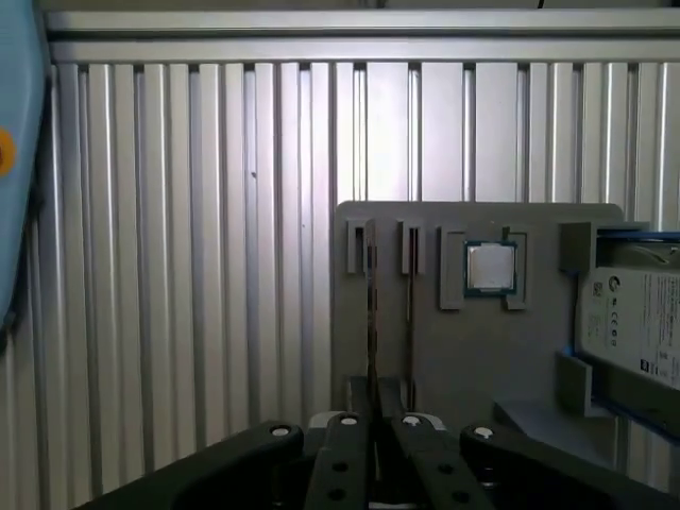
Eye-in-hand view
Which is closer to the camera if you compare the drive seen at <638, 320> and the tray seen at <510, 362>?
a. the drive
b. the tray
a.
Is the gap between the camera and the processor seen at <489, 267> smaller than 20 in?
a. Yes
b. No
a.
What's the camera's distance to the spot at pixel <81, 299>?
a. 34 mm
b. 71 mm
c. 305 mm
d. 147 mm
c.
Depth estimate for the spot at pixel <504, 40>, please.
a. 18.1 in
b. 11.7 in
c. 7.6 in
b.
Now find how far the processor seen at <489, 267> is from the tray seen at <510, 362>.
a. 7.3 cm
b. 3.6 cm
a.
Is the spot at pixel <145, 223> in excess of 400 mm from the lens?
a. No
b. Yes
a.
